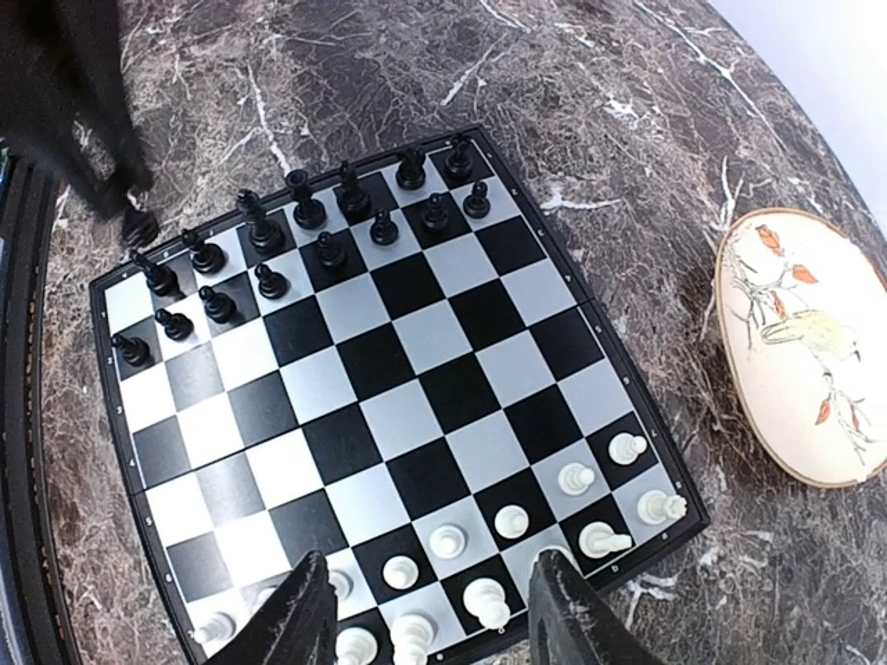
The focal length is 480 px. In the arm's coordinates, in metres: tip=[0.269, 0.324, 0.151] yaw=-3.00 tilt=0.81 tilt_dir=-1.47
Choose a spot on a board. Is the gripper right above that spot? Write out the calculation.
Board: pixel (420, 387)
Going straight down, the gripper lands at: (423, 538)
Error right in the image ≈ -0.002 m
Error up in the image ≈ 0.074 m
Image right, in the arm's axes = (cos(yaw), sin(yaw)) = (cos(-3.00), sin(-3.00)) = (-0.990, -0.141)
Image up, in the arm's axes = (-sin(yaw), cos(yaw)) = (0.141, -0.990)
Move = error right × image right + error up × image up = -0.002 × (-0.990, -0.141) + 0.074 × (0.141, -0.990) = (0.012, -0.073) m
New position = tip + move = (0.269, 0.324) + (0.012, -0.073) = (0.281, 0.251) m
Length of the move = √(0.012² + (-0.073)²) = 0.074 m
Lined up (within 0.02 m)? 0.074 ≥ 0.02, so no
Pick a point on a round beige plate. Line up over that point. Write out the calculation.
Round beige plate: pixel (798, 294)
Going straight down, the gripper lands at: (423, 538)
Error right in the image ≈ 0.263 m
Error up in the image ≈ 0.135 m
Image right, in the arm's axes = (cos(yaw), sin(yaw)) = (cos(-3.00), sin(-3.00)) = (-0.990, -0.141)
Image up, in the arm's axes = (-sin(yaw), cos(yaw)) = (0.141, -0.990)
Move = error right × image right + error up × image up = 0.263 × (-0.990, -0.141) + 0.135 × (0.141, -0.990) = (-0.241, -0.171) m
New position = tip + move = (0.269, 0.324) + (-0.241, -0.171) = (0.028, 0.153) m
Length of the move = √((-0.241)² + (-0.171)²) = 0.296 m
Lined up before the move (within 0.02 m)? 0.296 ≥ 0.02, so no
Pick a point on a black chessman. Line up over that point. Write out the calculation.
Black chessman: pixel (309, 214)
Going straight down, the gripper lands at: (423, 538)
Error right in the image ≈ -0.065 m
Error up in the image ≈ 0.169 m
Image right, in the arm's axes = (cos(yaw), sin(yaw)) = (cos(-3.00), sin(-3.00)) = (-0.990, -0.141)
Image up, in the arm's axes = (-sin(yaw), cos(yaw)) = (0.141, -0.990)
Move = error right × image right + error up × image up = -0.065 × (-0.990, -0.141) + 0.169 × (0.141, -0.990) = (0.088, -0.158) m
New position = tip + move = (0.269, 0.324) + (0.088, -0.158) = (0.357, 0.166) m
Length of the move = √(0.088² + (-0.158)²) = 0.181 m
Lined up before the move (within 0.02 m)? 0.181 ≥ 0.02, so no
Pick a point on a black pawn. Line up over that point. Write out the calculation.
Black pawn: pixel (383, 232)
Going straight down, the gripper lands at: (423, 538)
Error right in the image ≈ -0.023 m
Error up in the image ≈ 0.158 m
Image right, in the arm's axes = (cos(yaw), sin(yaw)) = (cos(-3.00), sin(-3.00)) = (-0.990, -0.141)
Image up, in the arm's axes = (-sin(yaw), cos(yaw)) = (0.141, -0.990)
Move = error right × image right + error up × image up = -0.023 × (-0.990, -0.141) + 0.158 × (0.141, -0.990) = (0.045, -0.153) m
New position = tip + move = (0.269, 0.324) + (0.045, -0.153) = (0.314, 0.171) m
Length of the move = √(0.045² + (-0.153)²) = 0.159 m
Lined up before the move (within 0.02 m)? 0.159 ≥ 0.02, so no
